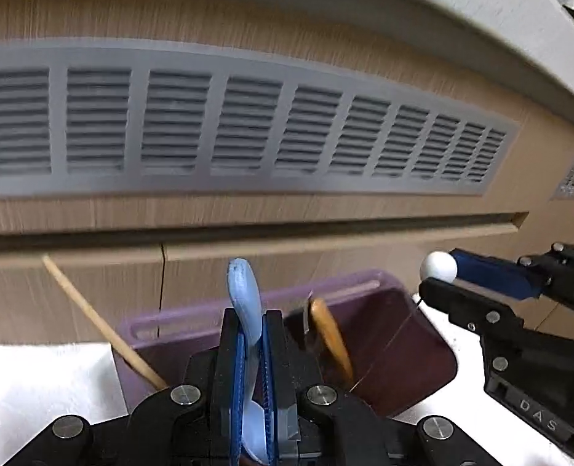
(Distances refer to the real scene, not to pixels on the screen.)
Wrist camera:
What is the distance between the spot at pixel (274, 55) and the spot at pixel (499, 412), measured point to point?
35.0 cm
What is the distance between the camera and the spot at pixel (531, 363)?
10.3 cm
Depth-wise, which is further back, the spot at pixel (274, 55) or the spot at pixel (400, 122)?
The spot at pixel (400, 122)
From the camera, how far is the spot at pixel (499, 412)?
28.8 cm
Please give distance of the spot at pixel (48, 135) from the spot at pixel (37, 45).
4.3 cm
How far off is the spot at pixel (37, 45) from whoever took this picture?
11.5 cm
